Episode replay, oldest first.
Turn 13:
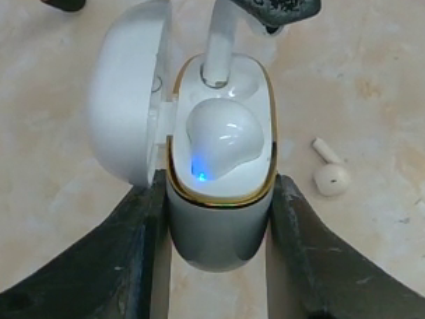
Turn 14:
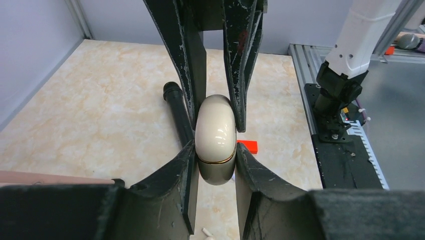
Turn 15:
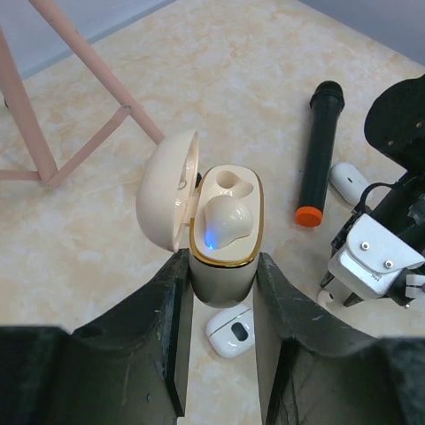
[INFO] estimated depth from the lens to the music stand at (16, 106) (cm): 33.9
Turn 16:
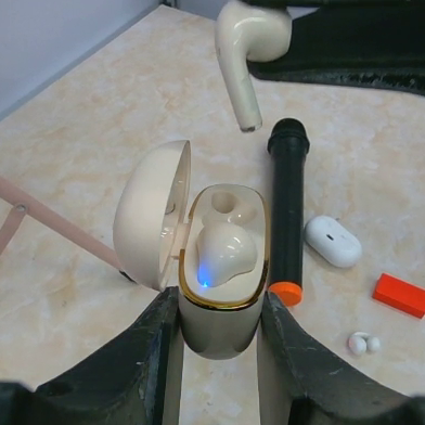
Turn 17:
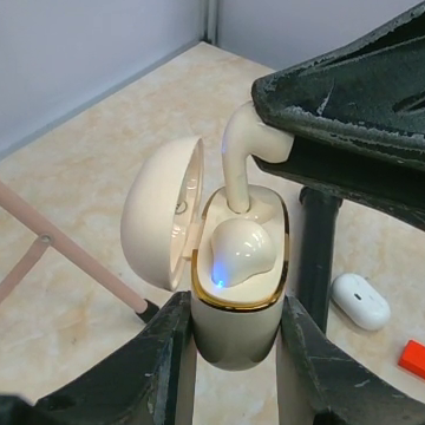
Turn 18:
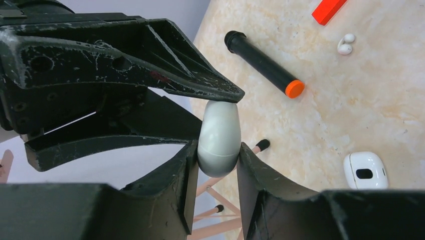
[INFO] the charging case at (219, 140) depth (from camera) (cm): 11.4
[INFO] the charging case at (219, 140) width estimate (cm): 2.3
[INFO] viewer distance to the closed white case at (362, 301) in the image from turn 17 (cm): 49.9
